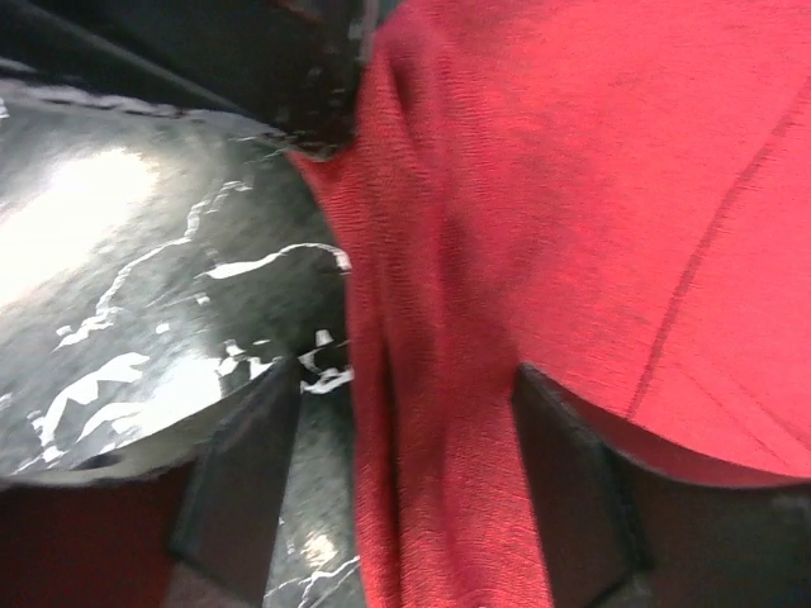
From the fingertips, how far forward (along the gripper axis) is the red fabric located at (570, 190)? No need to be exact.
48 mm
Horizontal alignment with the red fabric located at (570, 190) requires moving which way, left or right?
right
